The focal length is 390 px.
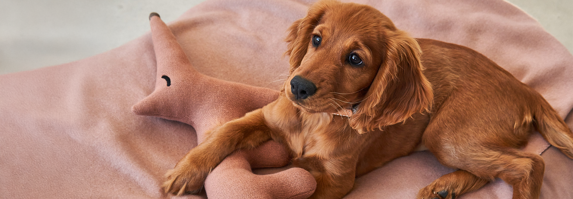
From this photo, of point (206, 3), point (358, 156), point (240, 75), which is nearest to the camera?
point (358, 156)

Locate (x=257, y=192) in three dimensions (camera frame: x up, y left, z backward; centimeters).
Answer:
(-49, 15, -207)

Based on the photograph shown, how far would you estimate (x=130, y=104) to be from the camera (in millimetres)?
2873

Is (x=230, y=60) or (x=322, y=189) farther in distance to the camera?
(x=230, y=60)

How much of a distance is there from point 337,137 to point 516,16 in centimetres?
242

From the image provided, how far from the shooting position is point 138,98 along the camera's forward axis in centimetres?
291

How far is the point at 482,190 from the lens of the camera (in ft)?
8.61

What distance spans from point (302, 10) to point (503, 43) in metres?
1.80

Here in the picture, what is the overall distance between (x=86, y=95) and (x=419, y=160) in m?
2.45

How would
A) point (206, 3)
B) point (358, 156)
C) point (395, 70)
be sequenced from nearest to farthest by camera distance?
point (395, 70) < point (358, 156) < point (206, 3)

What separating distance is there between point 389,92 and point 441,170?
3.37 ft

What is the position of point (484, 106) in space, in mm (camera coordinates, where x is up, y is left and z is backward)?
(-46, -1274, -2531)

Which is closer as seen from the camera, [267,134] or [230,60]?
[267,134]

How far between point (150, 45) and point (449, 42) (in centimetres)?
244

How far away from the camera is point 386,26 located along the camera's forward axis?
6.86 ft

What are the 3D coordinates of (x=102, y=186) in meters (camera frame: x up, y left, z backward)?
(-0.52, 1.11, -2.37)

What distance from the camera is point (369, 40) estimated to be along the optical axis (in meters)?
2.00

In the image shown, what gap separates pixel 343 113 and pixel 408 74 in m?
0.40

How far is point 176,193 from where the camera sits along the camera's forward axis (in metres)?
2.30

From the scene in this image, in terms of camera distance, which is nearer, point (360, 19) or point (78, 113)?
point (360, 19)

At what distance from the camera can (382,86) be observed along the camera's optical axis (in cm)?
200

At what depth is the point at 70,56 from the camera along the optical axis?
14.7ft

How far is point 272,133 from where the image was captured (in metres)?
2.60
